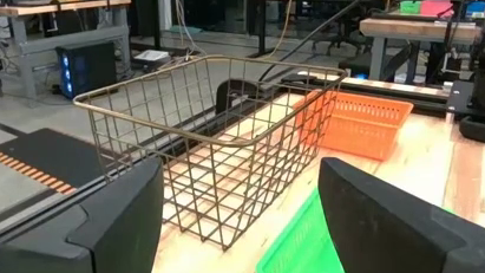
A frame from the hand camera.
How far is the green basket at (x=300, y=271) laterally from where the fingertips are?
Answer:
About 2.5 inches to the right, I think.
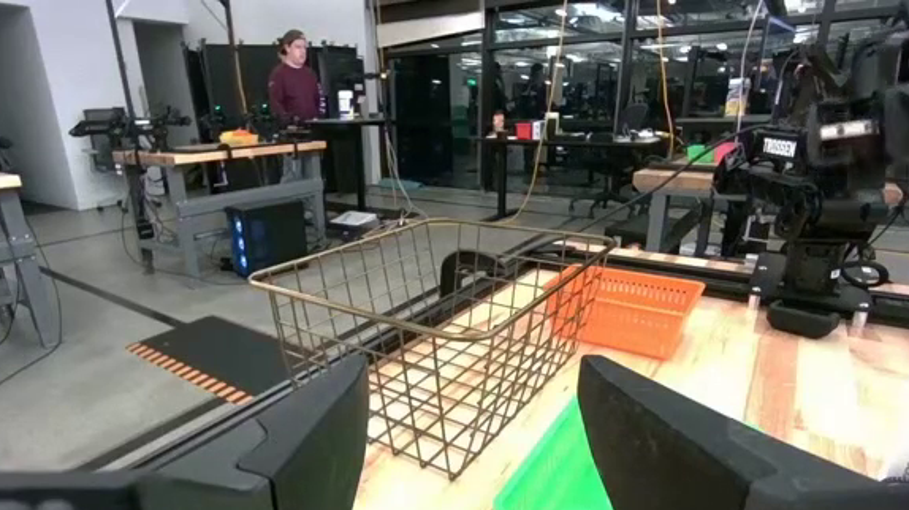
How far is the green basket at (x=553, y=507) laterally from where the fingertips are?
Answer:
About 2.5 inches to the right, I think.
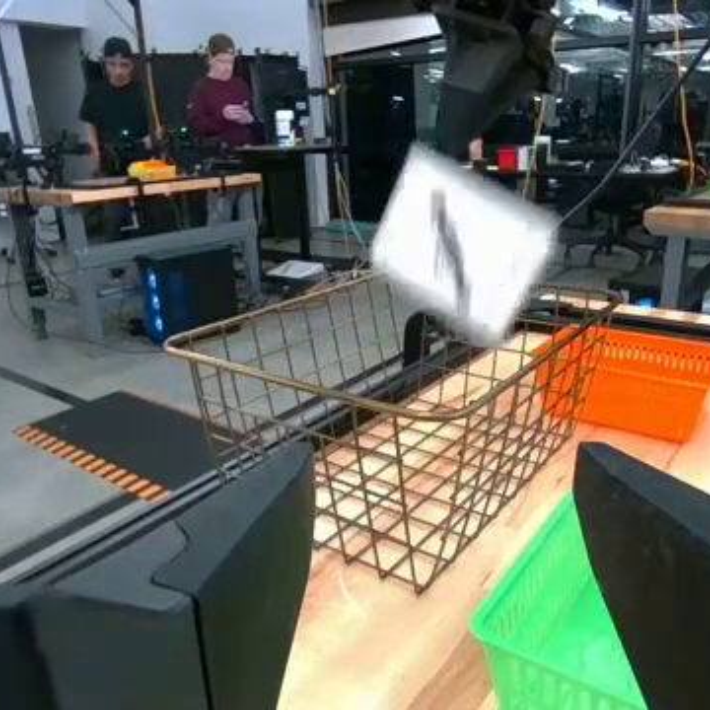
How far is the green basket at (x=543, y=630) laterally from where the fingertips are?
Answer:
About 2.5 inches to the right, I think.
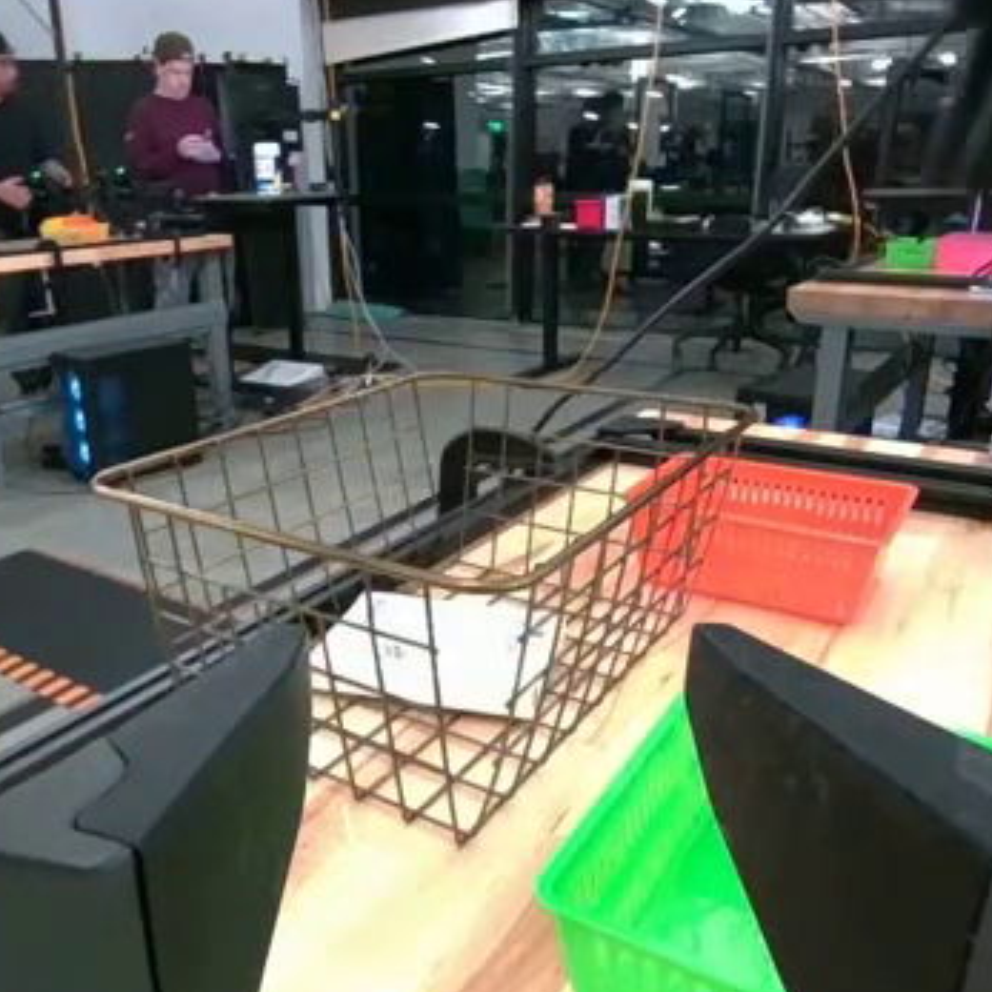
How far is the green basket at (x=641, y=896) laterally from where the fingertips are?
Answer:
About 2.5 inches to the right, I think.
